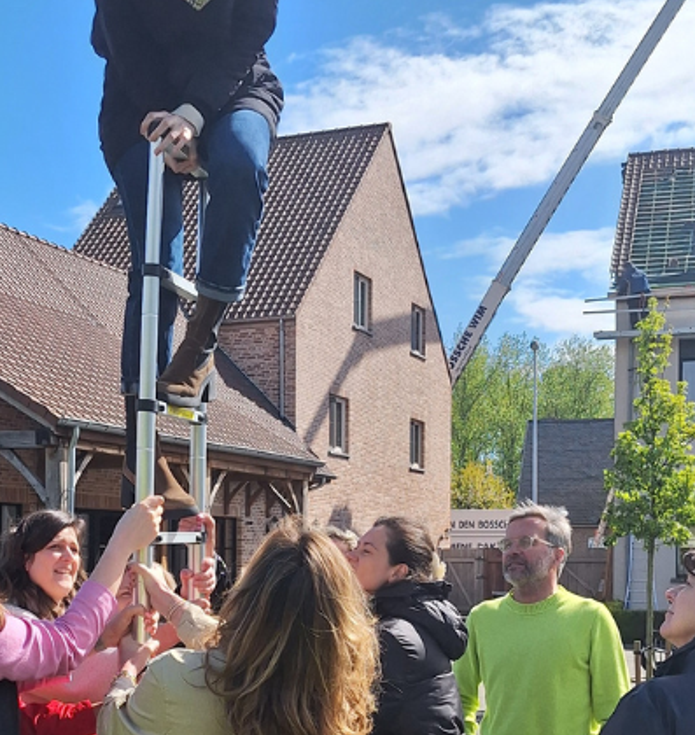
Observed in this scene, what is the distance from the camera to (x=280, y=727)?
3103mm

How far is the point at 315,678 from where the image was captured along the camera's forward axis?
10.4 feet

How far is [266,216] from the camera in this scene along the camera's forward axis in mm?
29704

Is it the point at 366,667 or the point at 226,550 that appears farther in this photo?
the point at 226,550

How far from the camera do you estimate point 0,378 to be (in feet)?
53.5

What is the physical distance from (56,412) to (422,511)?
1904 centimetres

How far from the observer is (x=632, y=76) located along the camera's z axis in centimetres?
3686

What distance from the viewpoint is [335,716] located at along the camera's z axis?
3.20 metres

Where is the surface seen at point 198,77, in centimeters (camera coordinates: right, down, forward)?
(-42, -82, 386)

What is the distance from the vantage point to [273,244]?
2906 cm

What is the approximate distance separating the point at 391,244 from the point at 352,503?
6662 mm

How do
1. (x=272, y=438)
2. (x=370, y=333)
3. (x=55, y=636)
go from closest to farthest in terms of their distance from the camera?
(x=55, y=636) < (x=272, y=438) < (x=370, y=333)

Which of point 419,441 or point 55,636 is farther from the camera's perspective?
point 419,441

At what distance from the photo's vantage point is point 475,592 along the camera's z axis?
33407 millimetres

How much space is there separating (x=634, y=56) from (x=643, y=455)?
17.1m

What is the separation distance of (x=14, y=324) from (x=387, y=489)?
1363 centimetres

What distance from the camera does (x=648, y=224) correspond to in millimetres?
33006

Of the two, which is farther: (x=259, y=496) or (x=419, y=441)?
(x=419, y=441)

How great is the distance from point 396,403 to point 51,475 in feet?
53.6

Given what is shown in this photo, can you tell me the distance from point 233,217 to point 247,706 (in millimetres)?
1385

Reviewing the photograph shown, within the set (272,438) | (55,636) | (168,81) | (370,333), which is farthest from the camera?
(370,333)

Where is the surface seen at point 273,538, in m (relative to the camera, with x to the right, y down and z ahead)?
(-0.18, 0.41, 3.30)

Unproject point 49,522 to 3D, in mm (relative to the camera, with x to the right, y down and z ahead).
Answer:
(-882, 458, 4074)
